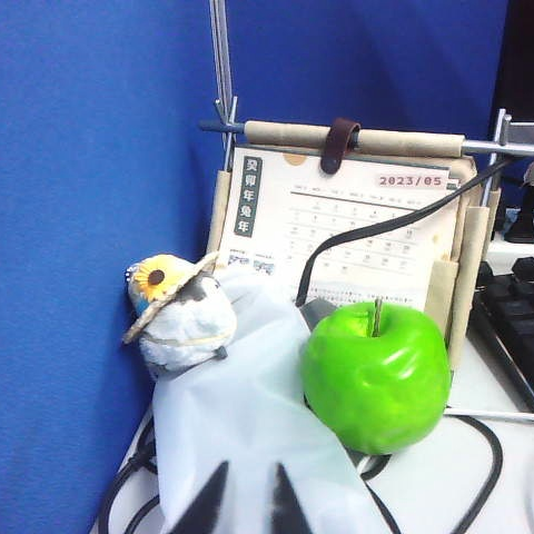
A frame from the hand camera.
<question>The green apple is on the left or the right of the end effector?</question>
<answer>I'd say right.</answer>
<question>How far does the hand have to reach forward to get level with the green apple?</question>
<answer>121 mm or so.</answer>
